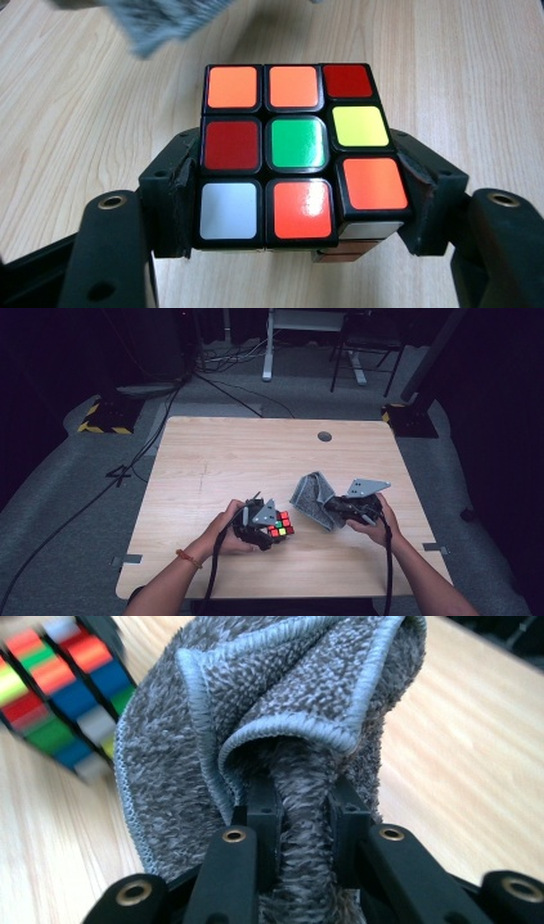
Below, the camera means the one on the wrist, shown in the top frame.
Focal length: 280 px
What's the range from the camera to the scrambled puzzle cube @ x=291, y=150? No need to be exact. Approx. 9 centimeters
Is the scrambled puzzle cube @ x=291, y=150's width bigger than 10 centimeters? No
